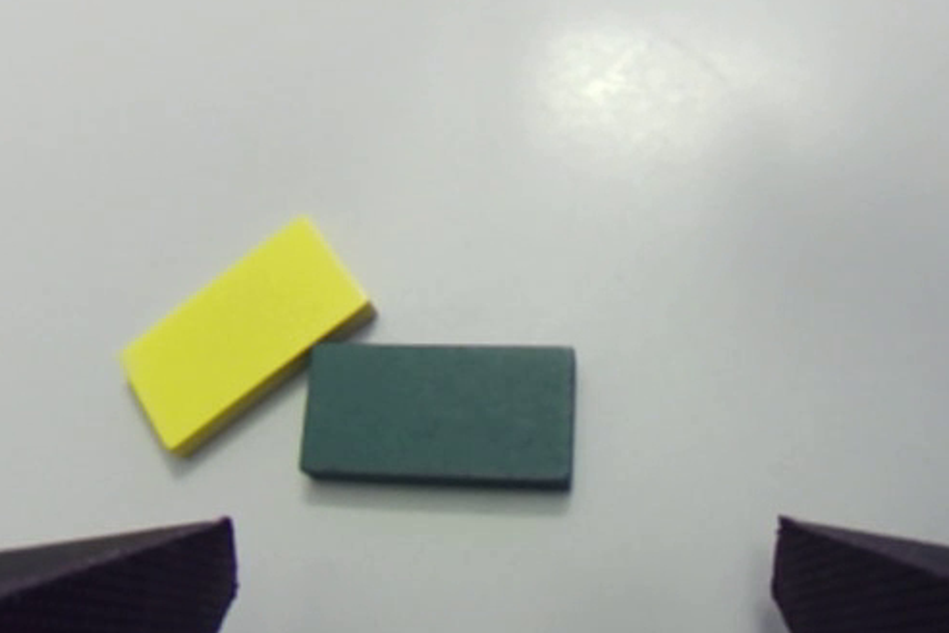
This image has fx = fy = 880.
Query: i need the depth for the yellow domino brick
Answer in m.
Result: Around 0.139 metres.
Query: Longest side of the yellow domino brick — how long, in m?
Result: It's about 0.041 metres long.
